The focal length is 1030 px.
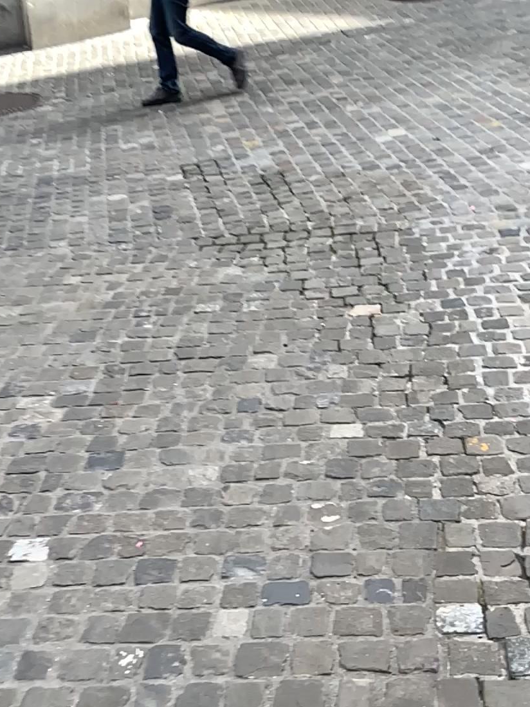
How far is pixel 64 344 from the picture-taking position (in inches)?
150

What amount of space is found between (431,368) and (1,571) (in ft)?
4.87

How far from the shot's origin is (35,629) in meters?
2.30

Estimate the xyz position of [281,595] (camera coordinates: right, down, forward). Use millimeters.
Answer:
(38, 546, 2332)

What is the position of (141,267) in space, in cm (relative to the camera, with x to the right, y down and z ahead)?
(-54, -38, 452)

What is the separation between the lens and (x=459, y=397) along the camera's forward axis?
310 centimetres

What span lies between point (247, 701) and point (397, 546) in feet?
1.92

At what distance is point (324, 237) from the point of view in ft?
15.1

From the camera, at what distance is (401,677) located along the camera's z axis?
6.73ft

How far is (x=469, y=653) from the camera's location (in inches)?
82.4

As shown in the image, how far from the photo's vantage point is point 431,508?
2.58m

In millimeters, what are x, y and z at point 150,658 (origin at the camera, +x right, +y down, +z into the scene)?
(-238, 637, 2178)

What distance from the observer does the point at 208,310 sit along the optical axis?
13.0ft

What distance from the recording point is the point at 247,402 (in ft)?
10.5

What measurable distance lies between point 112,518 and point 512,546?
102cm
